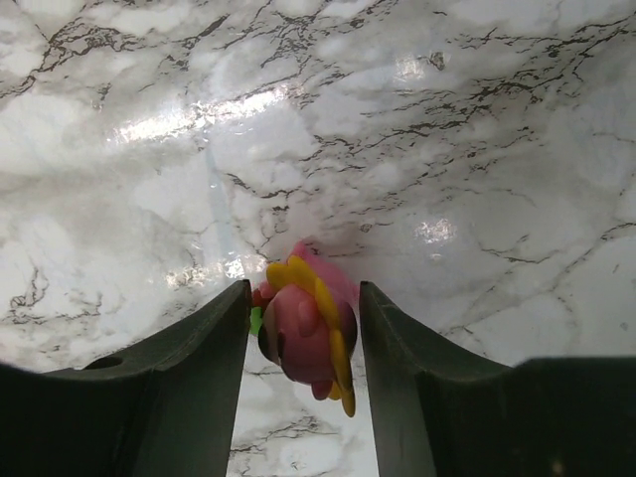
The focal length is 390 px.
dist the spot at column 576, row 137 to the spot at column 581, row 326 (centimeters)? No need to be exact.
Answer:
About 8 cm apart.
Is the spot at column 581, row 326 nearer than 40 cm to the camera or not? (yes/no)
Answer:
Yes.
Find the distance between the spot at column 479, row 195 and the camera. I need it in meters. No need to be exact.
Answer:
The depth is 0.16 m.
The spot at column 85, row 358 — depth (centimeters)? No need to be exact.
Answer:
Estimated at 20 cm.
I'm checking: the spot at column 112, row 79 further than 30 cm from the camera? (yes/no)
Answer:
No.
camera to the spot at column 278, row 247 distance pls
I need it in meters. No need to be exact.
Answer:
The camera is 0.17 m from the spot at column 278, row 247.
